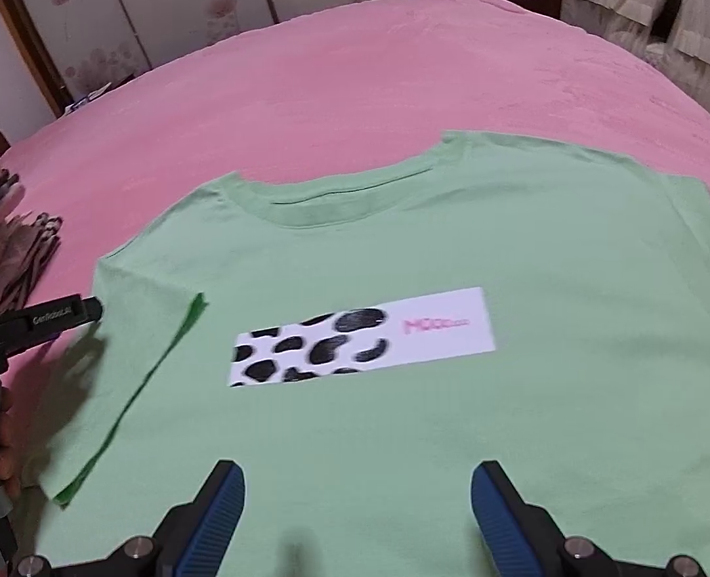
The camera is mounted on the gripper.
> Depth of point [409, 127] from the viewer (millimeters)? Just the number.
339
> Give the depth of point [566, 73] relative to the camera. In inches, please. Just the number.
14.9
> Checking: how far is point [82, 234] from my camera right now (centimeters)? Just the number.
39.3
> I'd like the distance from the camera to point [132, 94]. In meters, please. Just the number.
0.966
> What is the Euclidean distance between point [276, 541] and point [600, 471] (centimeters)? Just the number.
14.1
